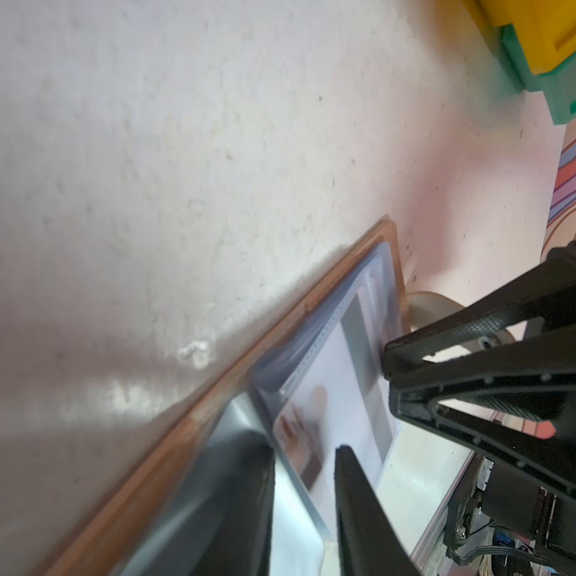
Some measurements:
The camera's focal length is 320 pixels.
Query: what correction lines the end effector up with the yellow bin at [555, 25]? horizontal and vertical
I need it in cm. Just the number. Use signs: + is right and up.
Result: (10.9, 11.9)
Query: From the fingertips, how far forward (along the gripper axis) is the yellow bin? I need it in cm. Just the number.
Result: 10.9
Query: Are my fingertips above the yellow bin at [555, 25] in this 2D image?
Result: no
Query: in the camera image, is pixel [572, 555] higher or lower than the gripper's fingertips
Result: lower
